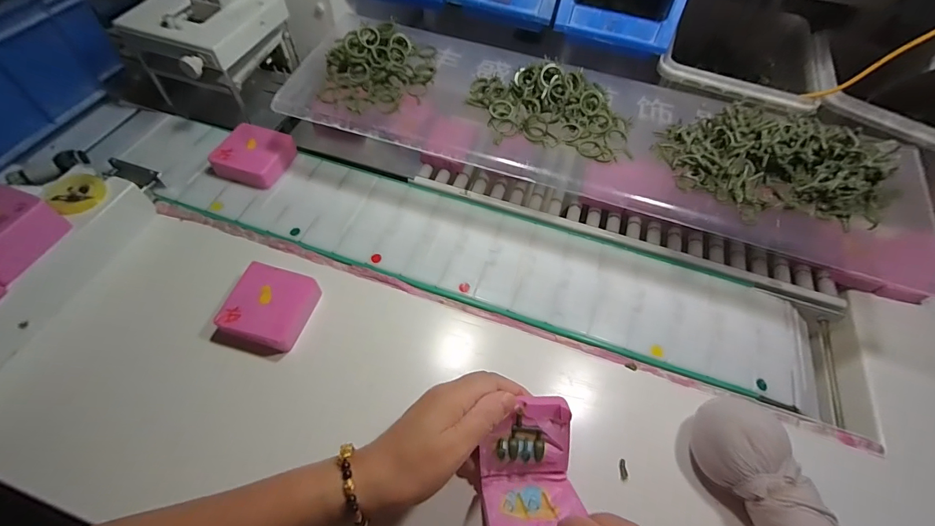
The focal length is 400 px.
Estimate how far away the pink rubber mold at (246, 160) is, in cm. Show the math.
Edges: (217, 146), (288, 167)
Actual size ≈ 8.6 cm
Size in pixels = √((288 − 217)² + (167 − 146)²) = 74 px
Distance from the camera = focal length × actual size / size in pixels = 400 × 8.6 / 74 = 46.5 cm
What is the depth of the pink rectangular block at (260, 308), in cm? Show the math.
Edges: (226, 297), (308, 321)
Actual size ≈ 7.8 cm
Size in pixels = √((308 − 226)² + (321 − 297)²) = 85 px
Distance from the camera = focal length × actual size / size in pixels = 400 × 7.8 / 85 = 36.7 cm
